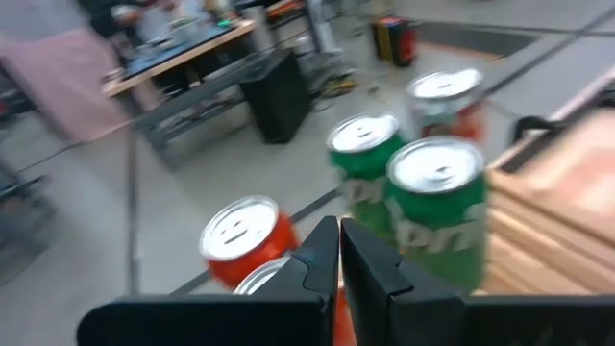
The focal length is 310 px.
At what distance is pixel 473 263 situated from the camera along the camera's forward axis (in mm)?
215

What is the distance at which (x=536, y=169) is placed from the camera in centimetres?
52.7

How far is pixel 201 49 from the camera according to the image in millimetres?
2329

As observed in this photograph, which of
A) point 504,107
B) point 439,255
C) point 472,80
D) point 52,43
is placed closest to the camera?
point 439,255

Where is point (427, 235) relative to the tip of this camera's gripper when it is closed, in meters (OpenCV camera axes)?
(0.065, 0.019, 0.089)

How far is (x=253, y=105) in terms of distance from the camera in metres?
2.33

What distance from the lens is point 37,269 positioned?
2255mm

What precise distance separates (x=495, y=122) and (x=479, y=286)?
6.601ft

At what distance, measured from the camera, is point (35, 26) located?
3.24 metres

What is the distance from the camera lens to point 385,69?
2.97 metres

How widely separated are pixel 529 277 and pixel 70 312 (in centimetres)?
233.7

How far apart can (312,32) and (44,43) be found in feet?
9.44

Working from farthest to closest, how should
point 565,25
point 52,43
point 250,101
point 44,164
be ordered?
point 44,164 > point 52,43 > point 565,25 > point 250,101

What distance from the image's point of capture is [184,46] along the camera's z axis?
2.41m

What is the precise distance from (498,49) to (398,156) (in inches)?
118.65

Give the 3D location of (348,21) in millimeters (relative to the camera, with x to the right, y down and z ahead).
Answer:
(503, -2036, 4092)

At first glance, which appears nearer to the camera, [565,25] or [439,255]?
[439,255]

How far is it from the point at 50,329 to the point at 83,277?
337 millimetres

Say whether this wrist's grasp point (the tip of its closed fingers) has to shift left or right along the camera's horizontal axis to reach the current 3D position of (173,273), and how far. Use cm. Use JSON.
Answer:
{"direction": "left", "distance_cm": 80.2}

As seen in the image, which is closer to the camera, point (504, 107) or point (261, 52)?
point (504, 107)

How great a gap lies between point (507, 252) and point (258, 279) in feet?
0.72

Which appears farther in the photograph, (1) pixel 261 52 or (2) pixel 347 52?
(2) pixel 347 52

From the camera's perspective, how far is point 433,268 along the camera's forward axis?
219 mm

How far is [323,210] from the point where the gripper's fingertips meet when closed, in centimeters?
170.6

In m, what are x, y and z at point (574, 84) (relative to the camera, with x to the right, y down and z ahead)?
(1.680, -0.583, 1.959)

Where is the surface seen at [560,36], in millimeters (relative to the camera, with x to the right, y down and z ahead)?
(1989, -1110, 2445)

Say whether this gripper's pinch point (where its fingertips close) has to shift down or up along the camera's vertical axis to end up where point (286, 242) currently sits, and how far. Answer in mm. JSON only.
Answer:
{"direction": "down", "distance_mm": 25}
